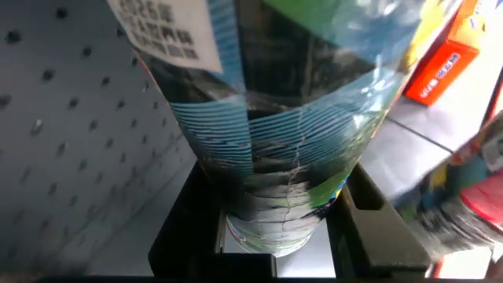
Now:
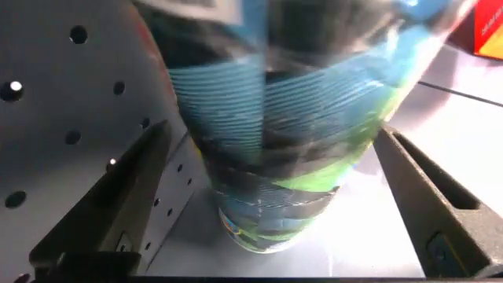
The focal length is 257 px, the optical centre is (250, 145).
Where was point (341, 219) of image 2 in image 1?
hidden
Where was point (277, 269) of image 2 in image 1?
hidden
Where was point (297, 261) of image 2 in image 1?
hidden
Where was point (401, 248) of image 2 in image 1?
hidden
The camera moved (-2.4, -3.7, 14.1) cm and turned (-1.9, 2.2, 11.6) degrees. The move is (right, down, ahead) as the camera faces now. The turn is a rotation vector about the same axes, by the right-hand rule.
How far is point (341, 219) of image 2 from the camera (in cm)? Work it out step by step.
Same point in image 1: hidden, so can't triangulate
Depth by eye: about 17.2 cm
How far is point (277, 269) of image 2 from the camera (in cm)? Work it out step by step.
Same point in image 1: hidden, so can't triangulate
Depth by eye: about 15.8 cm
